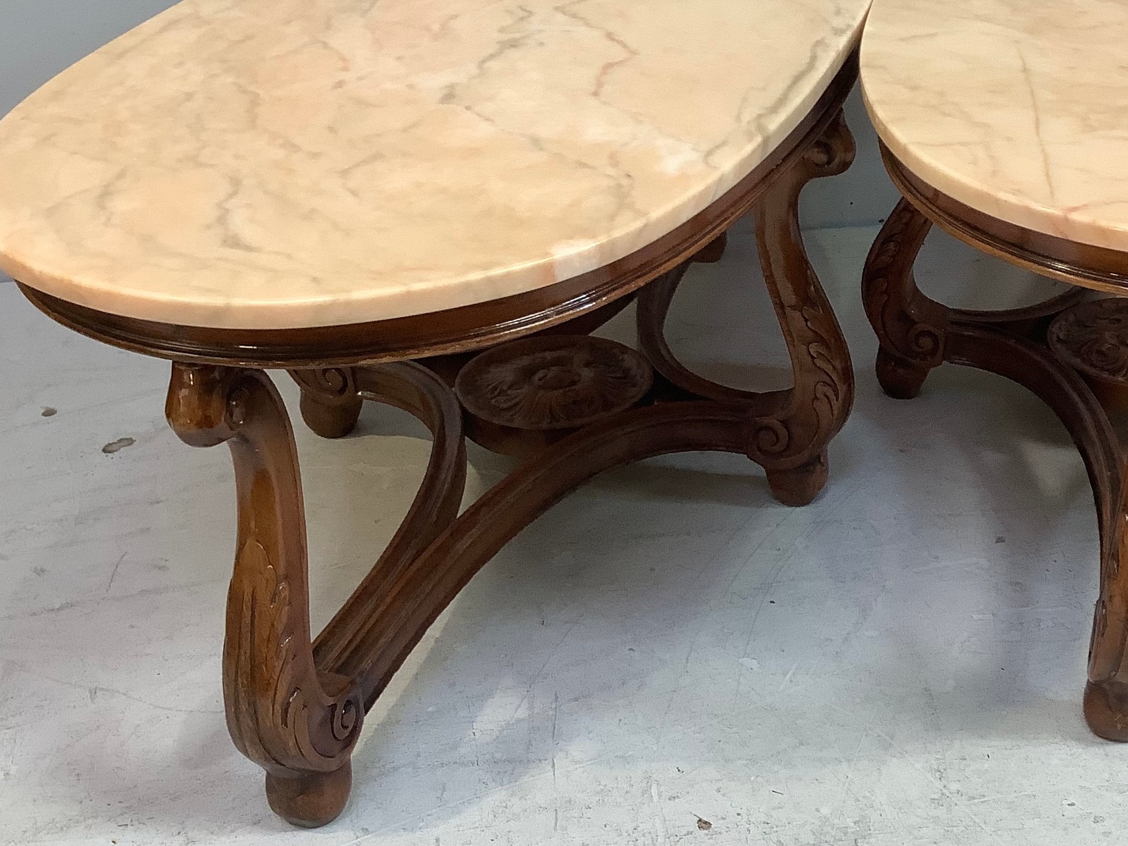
the camera and pixel <223, 95> more than 0.6 metres apart? (Y/N)
Y

How far is the scrolled leg carving located at <270, 597> from where the picture was taken?
I'd estimate 1.34 metres.

From the camera, how far is pixel <564, 213>?
Roughly 1.22 metres from the viewpoint.

